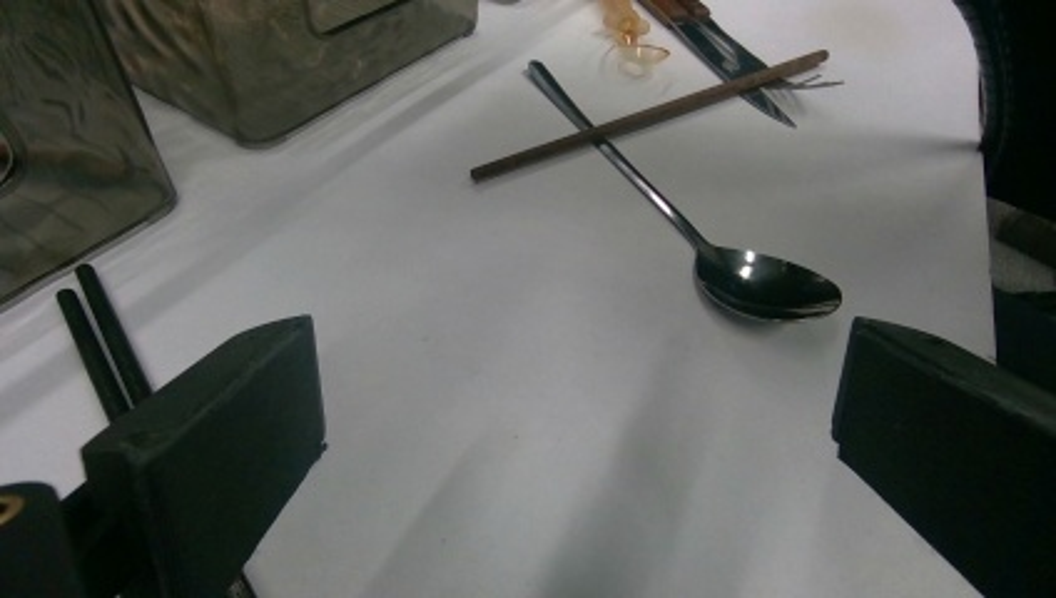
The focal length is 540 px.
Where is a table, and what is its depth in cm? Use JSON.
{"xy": [499, 374], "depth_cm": 15.7}
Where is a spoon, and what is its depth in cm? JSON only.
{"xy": [748, 275], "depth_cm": 18.3}
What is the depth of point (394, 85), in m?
0.243
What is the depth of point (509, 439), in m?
0.145
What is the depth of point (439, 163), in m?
0.214
